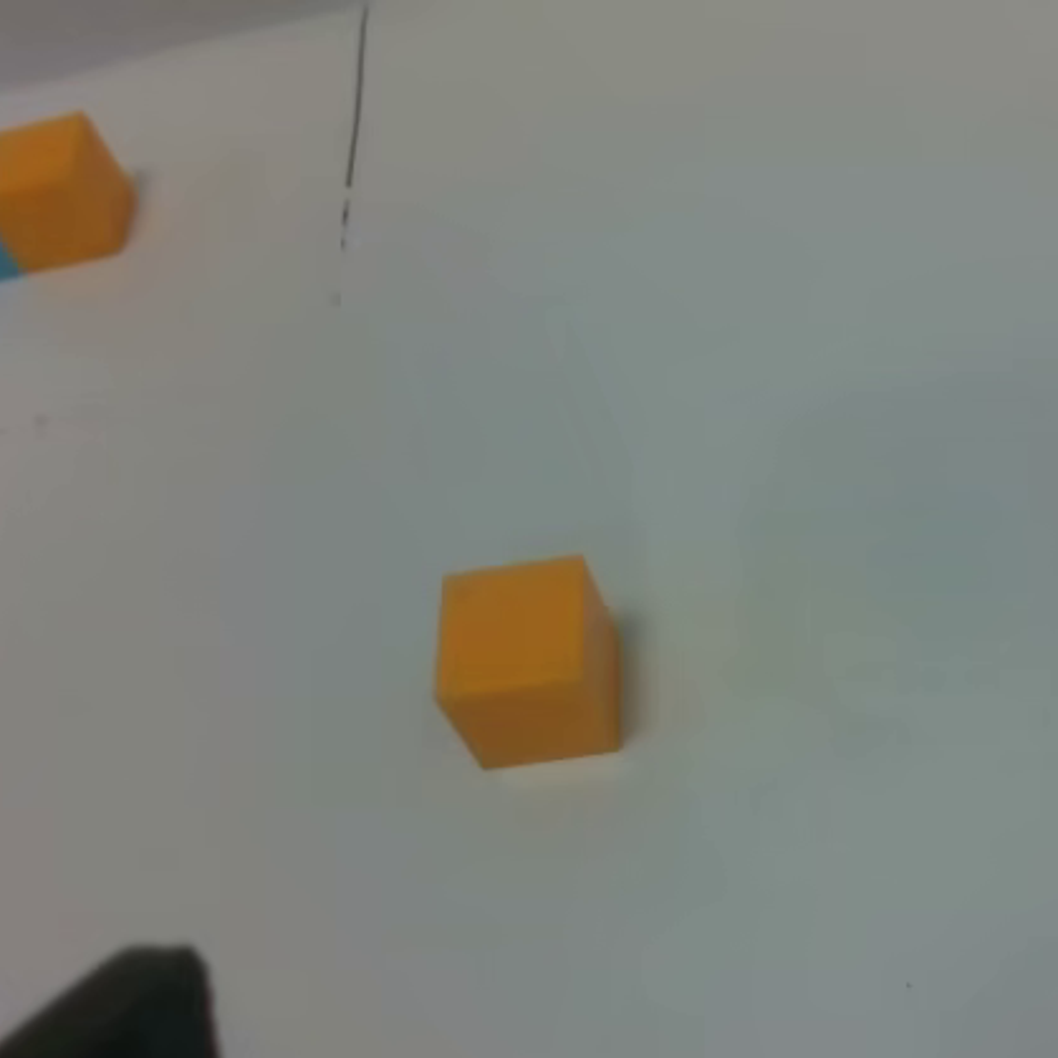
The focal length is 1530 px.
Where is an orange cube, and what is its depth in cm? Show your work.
Pixel: (531, 657)
Edge pixels: (514, 563), (540, 761)
Apparent size = sqrt((540 - 514)**2 + (761 - 563)**2) = 200 px
Real size ~ 4.8 cm
Depth = focal length * real size / apparent size = 1530 * 4.8 / 200 = 36.7 cm
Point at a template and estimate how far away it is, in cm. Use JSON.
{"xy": [11, 200], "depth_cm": 49.8}
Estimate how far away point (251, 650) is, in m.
0.407
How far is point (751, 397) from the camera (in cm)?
43.3
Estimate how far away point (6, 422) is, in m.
0.474
